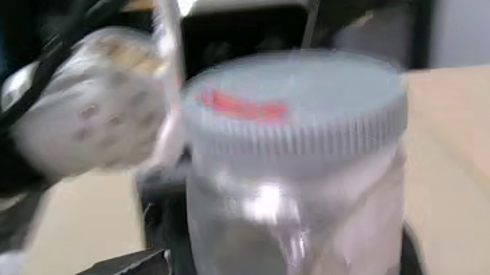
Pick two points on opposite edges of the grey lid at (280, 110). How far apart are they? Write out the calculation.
Actual size ≈ 4.3 cm
Edge pixels: (183, 120), (406, 98)
Apparent size = √((406 − 183)² + (120 − 98)²) = 224 px
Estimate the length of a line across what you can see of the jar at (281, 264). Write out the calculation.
Actual size ≈ 4.5 cm
Edge pixels: (195, 264), (398, 264)
Apparent size = 398 − 195 = 203 px
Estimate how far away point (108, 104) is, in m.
0.24
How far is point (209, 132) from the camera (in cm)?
9.6
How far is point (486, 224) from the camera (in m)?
0.39
